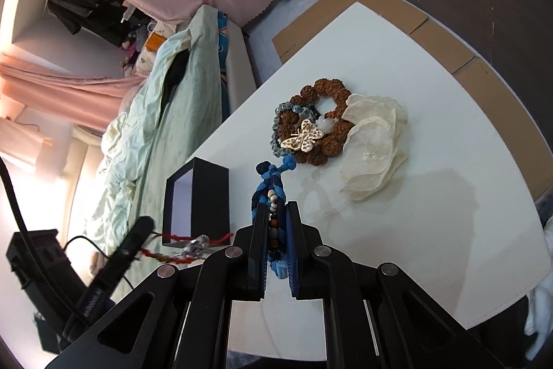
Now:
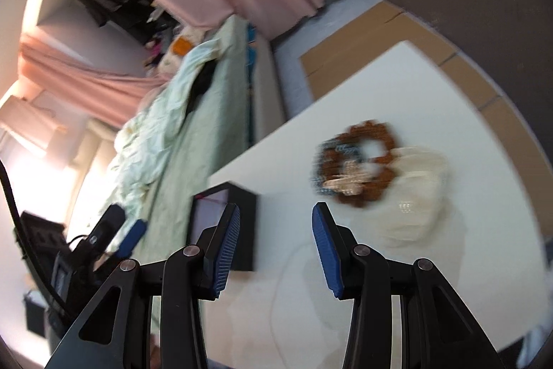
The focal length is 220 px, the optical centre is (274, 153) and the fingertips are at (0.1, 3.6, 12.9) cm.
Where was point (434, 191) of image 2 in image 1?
[389, 136]
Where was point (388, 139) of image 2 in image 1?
[340, 93]
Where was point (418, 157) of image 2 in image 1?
[368, 103]
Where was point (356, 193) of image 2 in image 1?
[313, 149]
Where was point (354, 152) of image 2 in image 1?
[309, 111]
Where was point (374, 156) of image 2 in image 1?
[327, 111]
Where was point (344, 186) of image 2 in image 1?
[298, 143]
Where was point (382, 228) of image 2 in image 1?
[340, 181]
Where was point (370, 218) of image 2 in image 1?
[329, 173]
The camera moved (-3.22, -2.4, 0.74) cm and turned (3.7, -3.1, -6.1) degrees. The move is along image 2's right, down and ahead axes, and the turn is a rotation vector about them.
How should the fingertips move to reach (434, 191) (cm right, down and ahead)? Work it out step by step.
Match in image 1: (389, 136)
Lens distortion: too large to triangulate
Depth ≈ 15.0 cm
Right of the camera ≈ 13.8 cm
Down from the camera ≈ 3.3 cm
Offset = (right, down, depth) − fingertips = (13.8, 3.3, 15.0) − (0.1, 3.6, 12.9) = (13.7, -0.3, 2.1) cm
If I closed now, would that point be between the fingertips? no
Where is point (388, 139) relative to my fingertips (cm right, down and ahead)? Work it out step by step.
Match in image 1: (340, 93)
Lens distortion: too large to triangulate
Depth ≈ 19.1 cm
Right of the camera ≈ 11.0 cm
Down from the camera ≈ -1.3 cm
Offset = (right, down, depth) − fingertips = (11.0, -1.3, 19.1) − (0.1, 3.6, 12.9) = (10.9, -4.9, 6.2) cm
If I closed now, would that point be between the fingertips? no
